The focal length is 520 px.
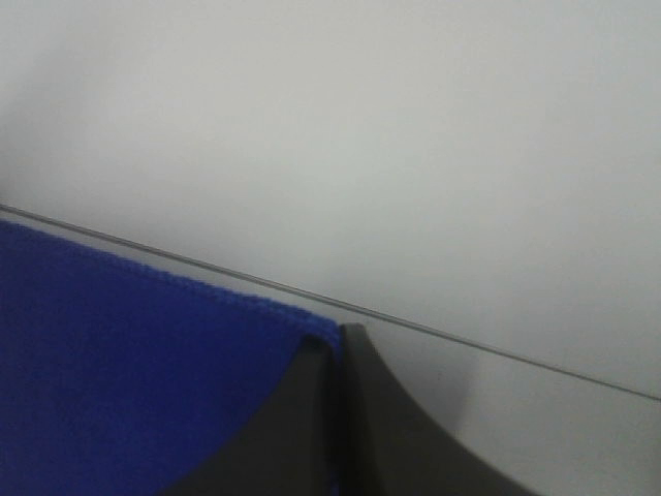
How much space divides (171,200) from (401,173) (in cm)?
13.9

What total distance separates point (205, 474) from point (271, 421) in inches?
0.62

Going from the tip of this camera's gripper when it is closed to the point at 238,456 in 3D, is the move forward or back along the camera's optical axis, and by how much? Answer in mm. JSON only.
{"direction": "back", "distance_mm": 52}

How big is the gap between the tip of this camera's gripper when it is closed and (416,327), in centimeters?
14.2

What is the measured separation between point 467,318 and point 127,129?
0.816ft

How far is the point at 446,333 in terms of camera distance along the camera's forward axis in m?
0.250

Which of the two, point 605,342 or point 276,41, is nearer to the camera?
point 605,342

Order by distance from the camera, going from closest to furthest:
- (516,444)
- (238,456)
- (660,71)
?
1. (238,456)
2. (516,444)
3. (660,71)

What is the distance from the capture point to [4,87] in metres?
0.380

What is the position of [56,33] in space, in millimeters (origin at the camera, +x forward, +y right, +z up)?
(403, -212, 152)

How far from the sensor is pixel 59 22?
16.15 inches

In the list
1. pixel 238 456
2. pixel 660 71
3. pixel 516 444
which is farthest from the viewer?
pixel 660 71

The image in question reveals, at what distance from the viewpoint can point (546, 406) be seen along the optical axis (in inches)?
8.92

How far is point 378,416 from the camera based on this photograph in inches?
3.12

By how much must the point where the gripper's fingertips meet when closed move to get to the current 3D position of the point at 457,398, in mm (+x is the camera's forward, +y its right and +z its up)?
(117, 58, -46)

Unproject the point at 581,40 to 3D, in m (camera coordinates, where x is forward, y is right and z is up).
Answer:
(0.332, 0.160, 0.120)

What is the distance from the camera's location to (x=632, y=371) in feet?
0.755

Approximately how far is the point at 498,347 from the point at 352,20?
24.7 cm

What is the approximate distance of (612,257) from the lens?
0.258 m

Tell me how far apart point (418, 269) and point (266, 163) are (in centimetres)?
11.6

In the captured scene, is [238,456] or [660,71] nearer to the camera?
[238,456]

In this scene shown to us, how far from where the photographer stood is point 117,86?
0.368 metres

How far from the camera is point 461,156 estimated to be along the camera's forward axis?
0.298m

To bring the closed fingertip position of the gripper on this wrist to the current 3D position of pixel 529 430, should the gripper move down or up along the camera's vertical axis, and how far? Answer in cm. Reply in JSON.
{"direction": "down", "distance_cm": 5.4}

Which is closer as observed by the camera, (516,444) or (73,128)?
(516,444)

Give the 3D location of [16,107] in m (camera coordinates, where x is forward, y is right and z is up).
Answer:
(0.368, -0.222, 0.086)

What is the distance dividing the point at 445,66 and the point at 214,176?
16.3cm
